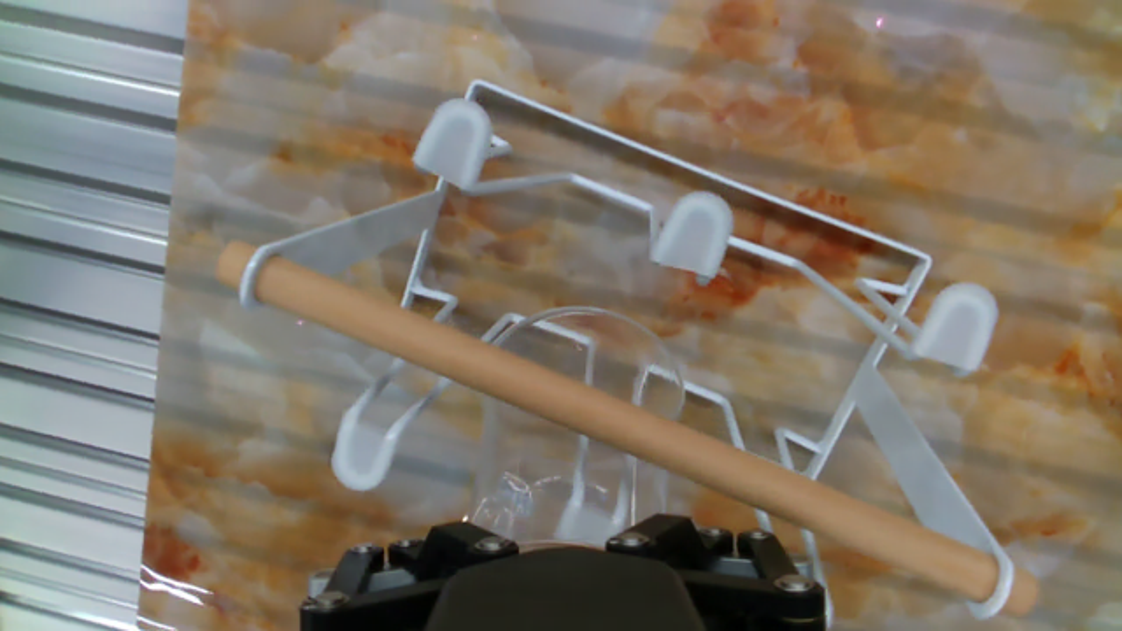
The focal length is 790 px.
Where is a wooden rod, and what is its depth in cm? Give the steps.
Pixel: (298, 290)
Edges: (260, 273), (995, 582)
Size in pixels = √((995 − 260)² + (582 − 273)²) = 797 px
Actual size ≈ 22.4 cm
Depth = focal length × actual size / size in pixels = 790 × 22.4 / 797 = 22.2 cm
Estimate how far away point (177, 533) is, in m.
0.485
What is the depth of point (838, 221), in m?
0.381
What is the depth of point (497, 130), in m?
0.398
